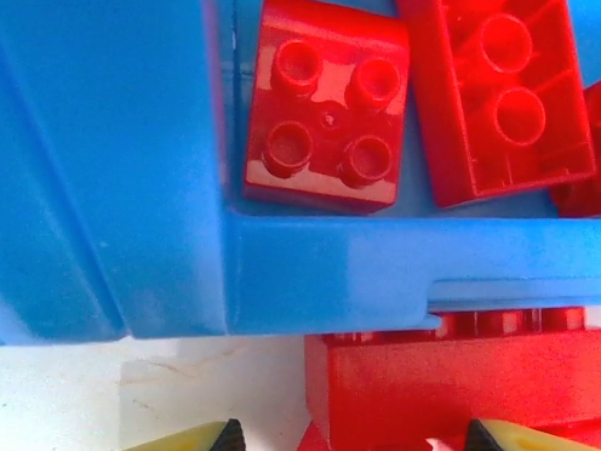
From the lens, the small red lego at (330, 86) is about 9.7 centimeters away.
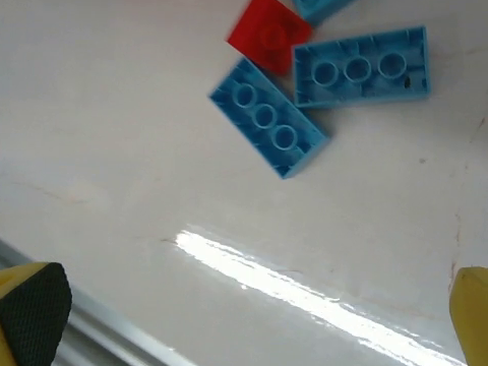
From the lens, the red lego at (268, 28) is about 20.8 centimeters away.
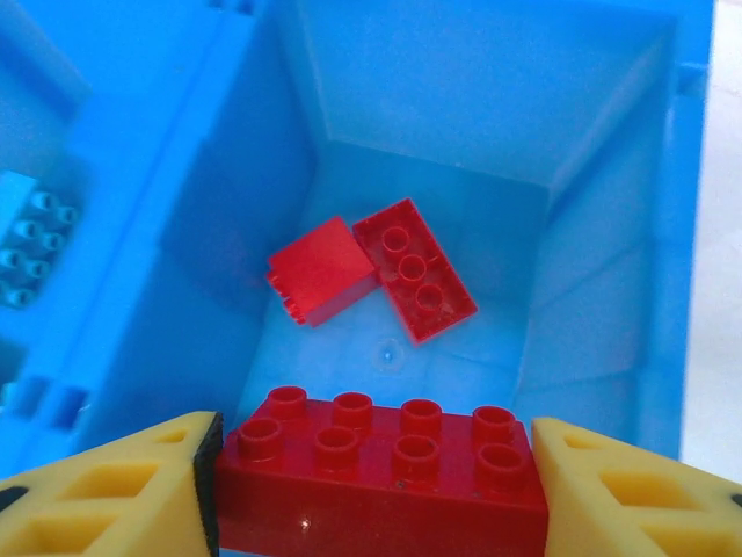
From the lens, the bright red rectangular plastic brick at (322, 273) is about 20.5 centimeters away.
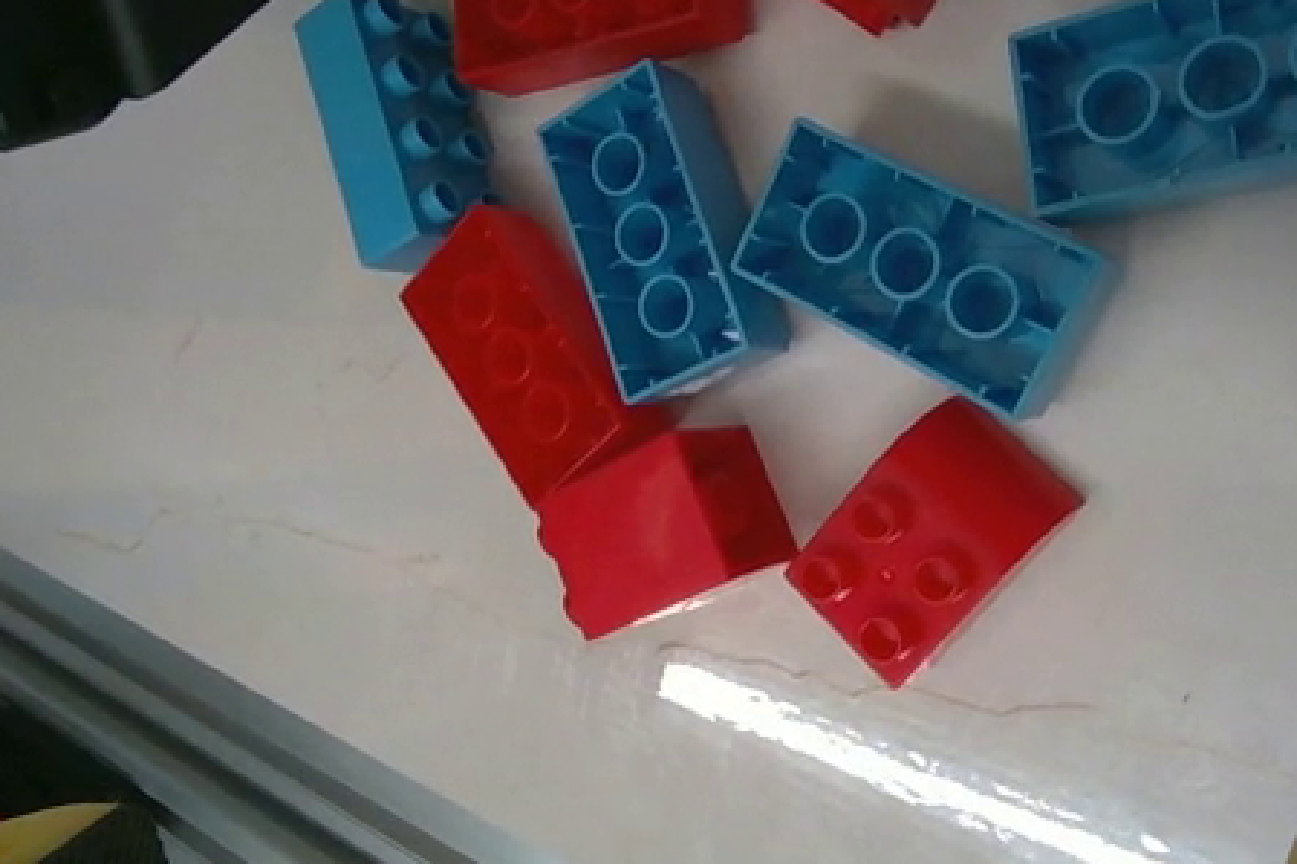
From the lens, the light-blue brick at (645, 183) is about 23.3 centimeters away.
